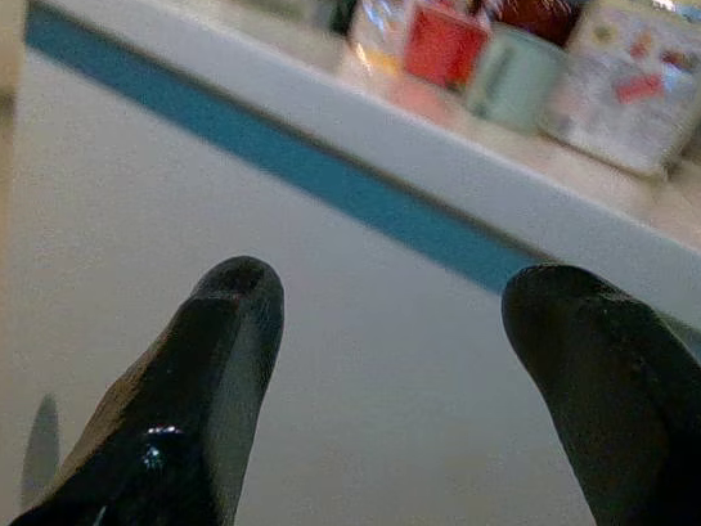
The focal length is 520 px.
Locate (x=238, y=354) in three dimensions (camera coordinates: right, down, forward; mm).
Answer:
(-15, 12, 72)

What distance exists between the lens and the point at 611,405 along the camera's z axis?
7.0 cm

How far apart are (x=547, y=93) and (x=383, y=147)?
0.900 feet

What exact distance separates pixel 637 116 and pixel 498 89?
0.584 ft

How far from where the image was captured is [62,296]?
49.1cm

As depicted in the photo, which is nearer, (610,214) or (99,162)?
(610,214)

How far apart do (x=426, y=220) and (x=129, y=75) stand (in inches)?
9.74

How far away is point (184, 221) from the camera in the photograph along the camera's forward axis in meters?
0.398

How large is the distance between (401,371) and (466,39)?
0.434m

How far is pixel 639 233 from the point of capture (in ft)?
0.838

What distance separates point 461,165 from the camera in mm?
282

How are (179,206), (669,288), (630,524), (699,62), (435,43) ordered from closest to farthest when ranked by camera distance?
(630,524) → (669,288) → (179,206) → (699,62) → (435,43)

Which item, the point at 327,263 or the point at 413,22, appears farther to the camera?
the point at 413,22

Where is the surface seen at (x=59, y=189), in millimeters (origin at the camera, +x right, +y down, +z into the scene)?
(-252, -64, 451)

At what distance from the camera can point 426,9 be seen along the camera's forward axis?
2.012 ft

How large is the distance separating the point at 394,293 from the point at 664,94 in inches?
16.01

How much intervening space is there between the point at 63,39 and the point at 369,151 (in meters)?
0.273

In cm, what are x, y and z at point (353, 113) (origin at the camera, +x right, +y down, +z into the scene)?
(0.1, -8.8, 30.1)

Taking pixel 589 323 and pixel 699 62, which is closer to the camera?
pixel 589 323

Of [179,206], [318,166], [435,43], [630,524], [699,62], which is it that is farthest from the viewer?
[435,43]

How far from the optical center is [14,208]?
487 mm

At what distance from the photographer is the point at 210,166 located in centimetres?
37.3

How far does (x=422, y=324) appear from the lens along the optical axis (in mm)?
333
